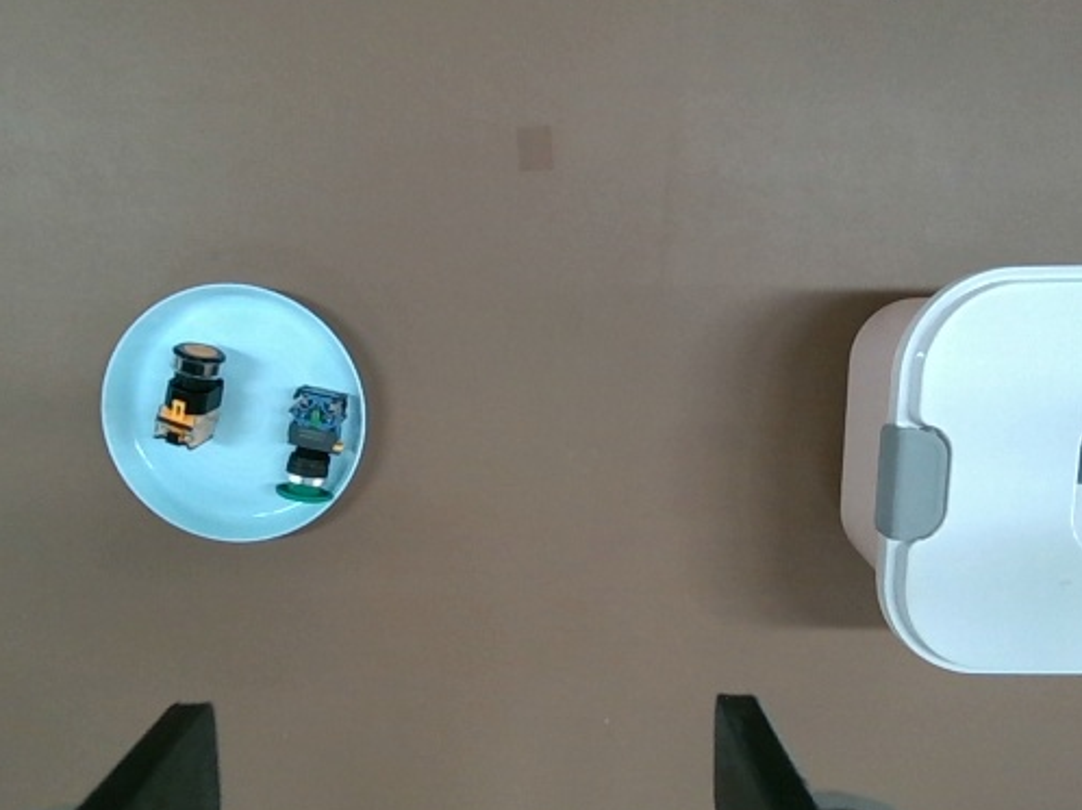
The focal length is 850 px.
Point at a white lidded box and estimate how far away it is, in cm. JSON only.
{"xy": [1061, 485], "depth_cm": 47.2}
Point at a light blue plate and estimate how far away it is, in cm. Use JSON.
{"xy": [237, 504], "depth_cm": 61.6}
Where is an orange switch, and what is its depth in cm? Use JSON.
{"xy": [194, 394], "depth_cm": 56.8}
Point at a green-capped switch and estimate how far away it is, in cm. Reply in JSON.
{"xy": [318, 444], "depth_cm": 58.3}
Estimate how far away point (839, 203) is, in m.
0.592
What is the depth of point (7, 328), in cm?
59.4
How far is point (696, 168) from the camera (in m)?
0.586
